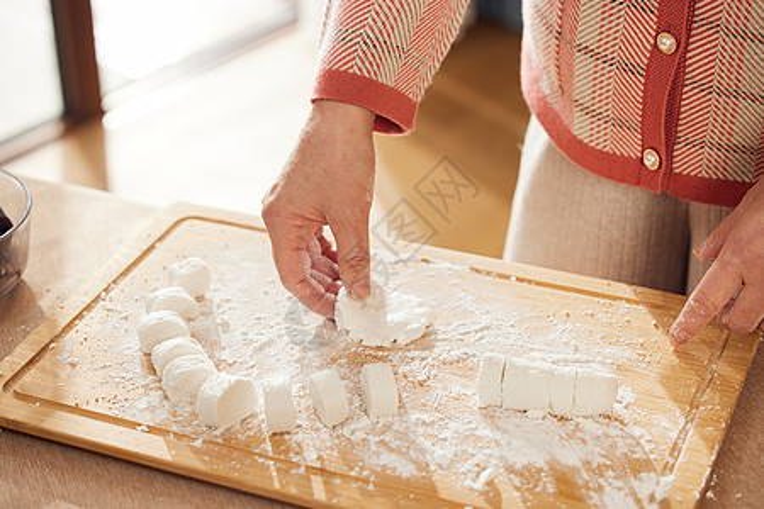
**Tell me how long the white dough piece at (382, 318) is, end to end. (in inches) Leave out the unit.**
2.5

